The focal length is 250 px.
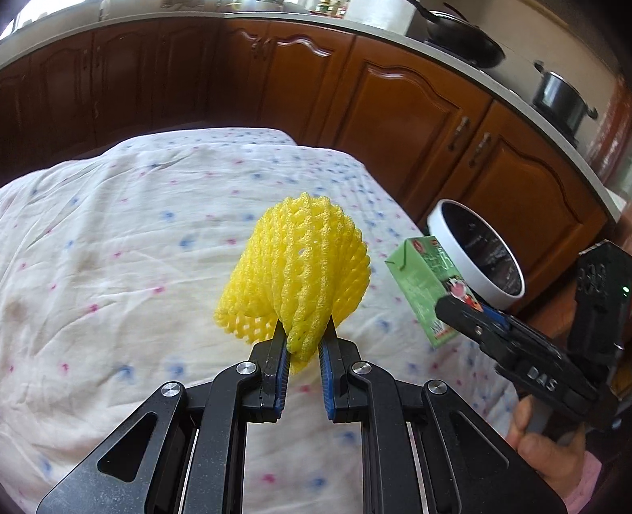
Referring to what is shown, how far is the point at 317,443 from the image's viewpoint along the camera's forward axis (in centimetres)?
12.8

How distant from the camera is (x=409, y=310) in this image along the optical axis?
224 millimetres

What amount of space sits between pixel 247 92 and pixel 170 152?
945mm

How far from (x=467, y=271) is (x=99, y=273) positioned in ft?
1.26

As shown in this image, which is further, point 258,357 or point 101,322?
point 101,322

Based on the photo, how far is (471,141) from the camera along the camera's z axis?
50.7 centimetres

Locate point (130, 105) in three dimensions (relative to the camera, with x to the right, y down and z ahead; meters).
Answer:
(-0.951, -0.795, 0.842)

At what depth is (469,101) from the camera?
0.46 m

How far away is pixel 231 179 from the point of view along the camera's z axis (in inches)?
10.60

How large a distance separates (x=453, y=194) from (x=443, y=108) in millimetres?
245

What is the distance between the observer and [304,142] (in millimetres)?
893

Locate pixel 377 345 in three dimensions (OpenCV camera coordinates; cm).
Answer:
(5.1, 7.1, 19.0)

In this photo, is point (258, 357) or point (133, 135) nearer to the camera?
point (258, 357)

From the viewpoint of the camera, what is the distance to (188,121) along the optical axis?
3.931 ft

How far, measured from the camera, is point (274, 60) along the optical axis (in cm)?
77.7

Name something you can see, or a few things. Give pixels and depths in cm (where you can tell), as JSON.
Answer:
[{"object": "yellow foam fruit net", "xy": [302, 271]}, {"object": "pot", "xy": [560, 94]}, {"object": "cloth-covered table", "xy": [112, 243], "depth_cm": 16.8}, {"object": "carton", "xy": [421, 284], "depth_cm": 17.6}, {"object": "pan", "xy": [463, 37]}]

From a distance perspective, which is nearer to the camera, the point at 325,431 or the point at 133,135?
the point at 325,431

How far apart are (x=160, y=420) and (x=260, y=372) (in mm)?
38
